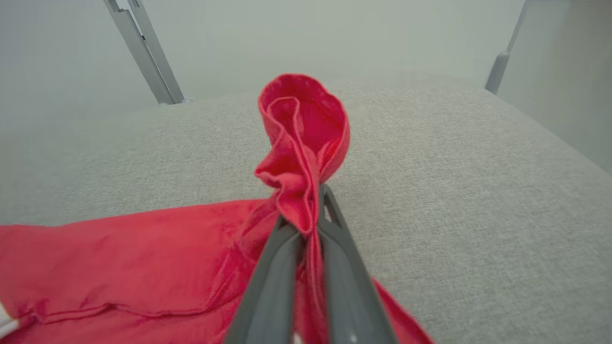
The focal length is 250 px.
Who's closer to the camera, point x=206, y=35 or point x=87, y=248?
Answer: Point x=87, y=248
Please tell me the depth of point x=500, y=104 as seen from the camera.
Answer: 303 mm
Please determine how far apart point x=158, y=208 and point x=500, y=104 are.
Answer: 395 mm
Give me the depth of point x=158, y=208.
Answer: 200 mm
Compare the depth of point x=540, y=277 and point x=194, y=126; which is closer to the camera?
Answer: Point x=540, y=277
